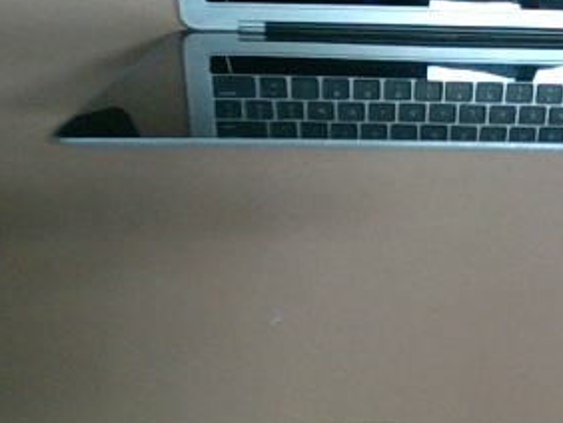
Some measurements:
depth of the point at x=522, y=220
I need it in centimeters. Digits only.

49.8

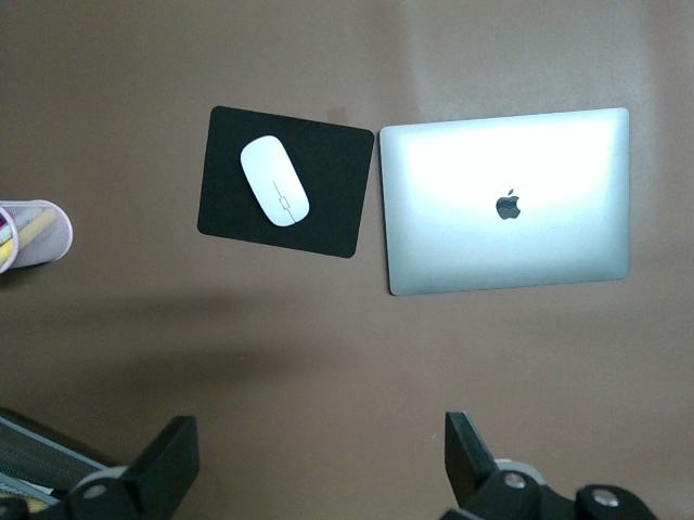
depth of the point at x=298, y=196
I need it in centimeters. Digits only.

51.5

